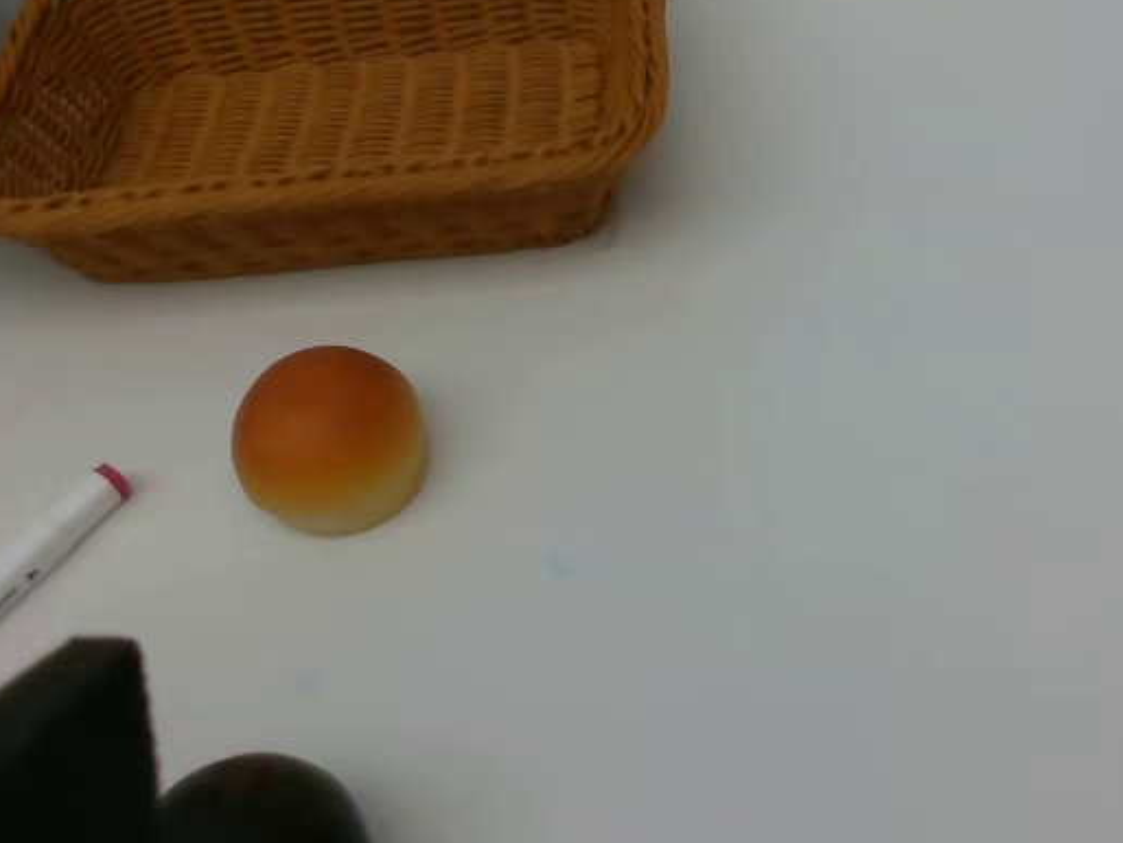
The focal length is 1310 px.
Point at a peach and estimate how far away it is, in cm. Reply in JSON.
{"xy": [329, 441], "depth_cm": 43.6}
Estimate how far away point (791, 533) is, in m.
0.44
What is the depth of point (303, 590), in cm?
45.2
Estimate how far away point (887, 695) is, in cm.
39.4
